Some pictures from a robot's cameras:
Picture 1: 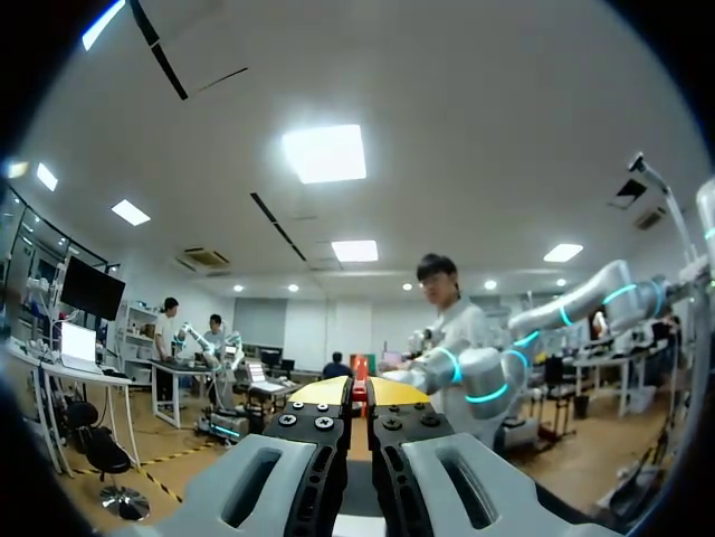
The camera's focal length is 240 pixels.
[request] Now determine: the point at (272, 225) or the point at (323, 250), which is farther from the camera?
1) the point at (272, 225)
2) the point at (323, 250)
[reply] 2
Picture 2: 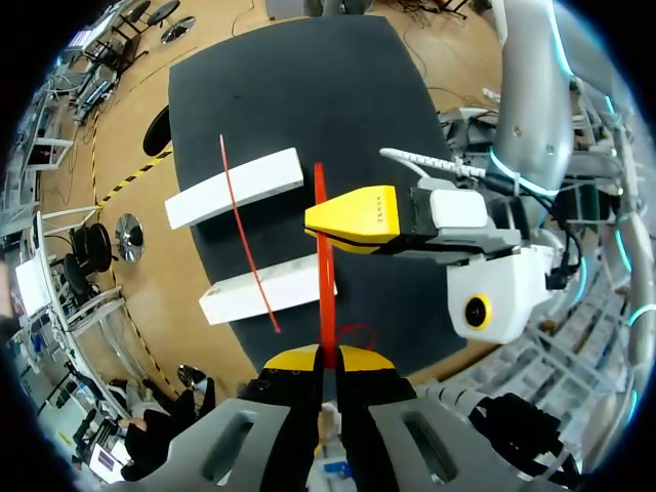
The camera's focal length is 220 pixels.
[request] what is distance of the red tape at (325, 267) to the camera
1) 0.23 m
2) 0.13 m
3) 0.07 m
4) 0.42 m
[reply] 2
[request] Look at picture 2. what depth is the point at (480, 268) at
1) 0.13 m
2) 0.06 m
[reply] 1
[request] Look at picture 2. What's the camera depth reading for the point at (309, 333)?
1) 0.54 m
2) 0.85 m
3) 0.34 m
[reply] 1
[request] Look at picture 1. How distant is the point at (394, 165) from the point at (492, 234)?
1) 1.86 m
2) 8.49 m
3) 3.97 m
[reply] 1
